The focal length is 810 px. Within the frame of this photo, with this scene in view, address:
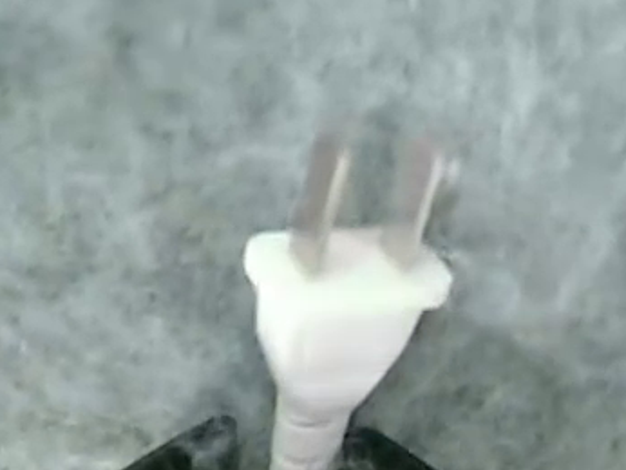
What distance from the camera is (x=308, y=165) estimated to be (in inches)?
4.01

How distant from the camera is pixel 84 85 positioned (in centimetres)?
10.0

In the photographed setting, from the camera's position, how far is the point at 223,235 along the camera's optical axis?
0.11 meters

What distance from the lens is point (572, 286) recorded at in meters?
0.11

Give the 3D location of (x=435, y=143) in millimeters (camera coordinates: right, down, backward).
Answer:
(15, -11, -102)

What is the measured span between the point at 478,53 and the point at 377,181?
0.02 meters

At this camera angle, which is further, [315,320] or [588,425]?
[588,425]

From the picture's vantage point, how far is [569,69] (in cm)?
10.0

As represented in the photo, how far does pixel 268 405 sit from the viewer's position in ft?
0.37

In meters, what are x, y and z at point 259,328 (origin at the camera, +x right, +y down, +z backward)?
(-0.007, 0.012, -0.100)

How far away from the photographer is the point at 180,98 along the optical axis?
3.94 inches

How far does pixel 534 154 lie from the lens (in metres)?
0.10

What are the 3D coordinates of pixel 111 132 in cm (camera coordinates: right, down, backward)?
(-2.5, -1.2, -10.1)

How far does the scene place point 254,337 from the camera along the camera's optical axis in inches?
4.34

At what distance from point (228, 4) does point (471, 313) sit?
0.05 metres

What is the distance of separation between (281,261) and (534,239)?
3.3 centimetres

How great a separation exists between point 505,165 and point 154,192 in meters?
0.04

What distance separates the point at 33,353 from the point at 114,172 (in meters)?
0.03

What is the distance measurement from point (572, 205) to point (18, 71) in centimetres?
7.0
